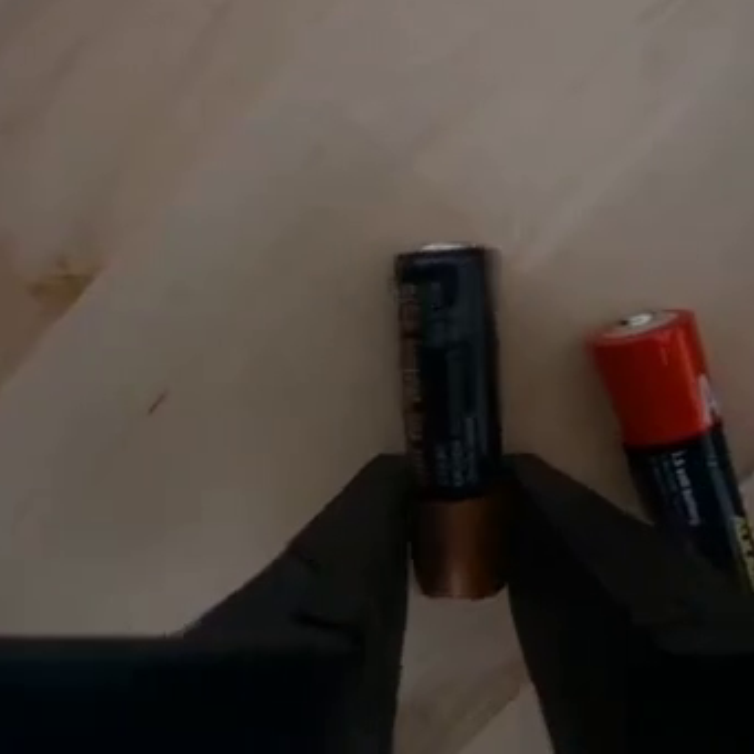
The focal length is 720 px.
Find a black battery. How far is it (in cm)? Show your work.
Location: (445, 368)
Endpoints: (442, 247), (465, 598)
Apparent size = sqrt((465 - 442)^2 + (598 - 247)^2) = 352 px
True size: about 4.8 cm
Distance from the camera = focal length * true size / apparent size = 720 * 4.8 / 352 = 9.8 cm
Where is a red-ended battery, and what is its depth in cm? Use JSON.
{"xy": [671, 432], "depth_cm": 9.7}
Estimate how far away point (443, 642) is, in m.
0.116
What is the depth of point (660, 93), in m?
0.102
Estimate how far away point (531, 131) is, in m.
0.102
